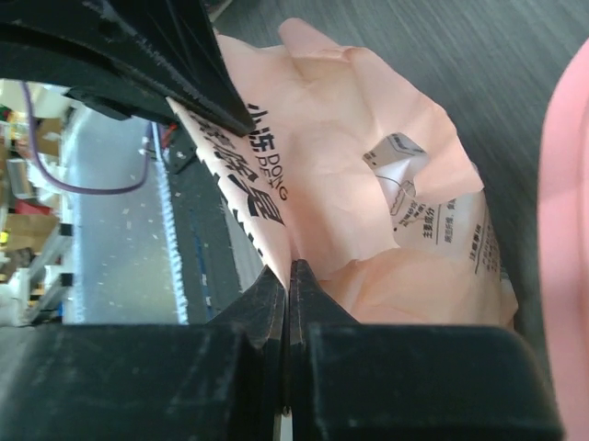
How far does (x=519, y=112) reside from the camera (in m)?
0.224

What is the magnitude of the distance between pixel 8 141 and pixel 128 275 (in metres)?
3.922

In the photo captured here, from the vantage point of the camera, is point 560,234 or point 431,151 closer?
point 560,234

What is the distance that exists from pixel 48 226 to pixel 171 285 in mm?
2516

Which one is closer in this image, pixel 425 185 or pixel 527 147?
pixel 425 185

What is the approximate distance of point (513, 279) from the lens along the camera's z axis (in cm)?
21.6

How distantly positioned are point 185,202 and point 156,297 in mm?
142

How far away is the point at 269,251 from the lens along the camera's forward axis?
12.0 cm

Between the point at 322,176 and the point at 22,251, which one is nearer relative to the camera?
the point at 322,176

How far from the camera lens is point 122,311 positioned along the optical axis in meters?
0.574

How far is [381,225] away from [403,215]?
0.020m

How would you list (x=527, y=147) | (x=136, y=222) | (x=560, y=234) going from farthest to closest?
(x=136, y=222), (x=527, y=147), (x=560, y=234)

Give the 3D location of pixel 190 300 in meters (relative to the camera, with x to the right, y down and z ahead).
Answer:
(-0.130, 0.100, 0.445)

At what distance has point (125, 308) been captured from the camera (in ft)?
1.862

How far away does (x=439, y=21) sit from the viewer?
267 mm

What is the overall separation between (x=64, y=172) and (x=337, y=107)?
90.7 centimetres

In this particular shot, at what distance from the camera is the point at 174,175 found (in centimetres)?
50.9

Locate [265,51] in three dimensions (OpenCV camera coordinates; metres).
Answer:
(-0.018, -0.098, 0.208)

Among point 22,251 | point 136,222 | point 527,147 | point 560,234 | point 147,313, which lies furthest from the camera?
point 22,251

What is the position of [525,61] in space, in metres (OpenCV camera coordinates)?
(0.145, -0.101, 0.225)

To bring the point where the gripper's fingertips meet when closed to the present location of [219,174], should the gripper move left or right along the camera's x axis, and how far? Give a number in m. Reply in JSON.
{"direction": "left", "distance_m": 0.026}

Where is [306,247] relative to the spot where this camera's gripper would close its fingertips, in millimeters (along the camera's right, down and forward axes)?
(7, -6, 2)

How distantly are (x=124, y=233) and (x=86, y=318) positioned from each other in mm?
207

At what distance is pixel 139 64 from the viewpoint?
146 millimetres

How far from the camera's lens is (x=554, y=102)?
0.140m

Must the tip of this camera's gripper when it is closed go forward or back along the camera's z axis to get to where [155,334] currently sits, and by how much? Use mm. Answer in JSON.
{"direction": "back", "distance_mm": 116}

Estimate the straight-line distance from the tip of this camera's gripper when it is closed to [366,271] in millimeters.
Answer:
33
